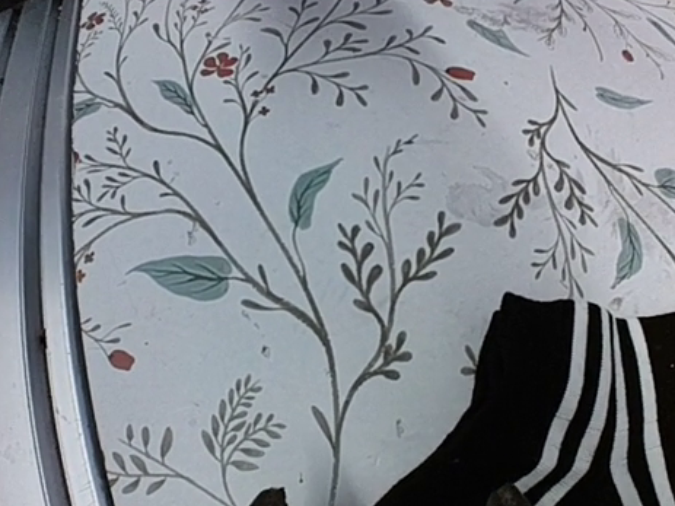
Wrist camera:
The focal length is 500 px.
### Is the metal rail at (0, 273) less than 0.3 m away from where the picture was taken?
Yes.

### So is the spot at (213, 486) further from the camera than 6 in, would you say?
No.

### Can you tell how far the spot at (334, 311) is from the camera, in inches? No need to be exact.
It's about 5 in away.

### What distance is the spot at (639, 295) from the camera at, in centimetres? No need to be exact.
13 cm.

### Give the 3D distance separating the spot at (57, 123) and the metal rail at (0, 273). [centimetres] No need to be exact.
Around 7 cm, point to point.

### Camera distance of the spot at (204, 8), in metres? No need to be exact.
That's 0.21 m.

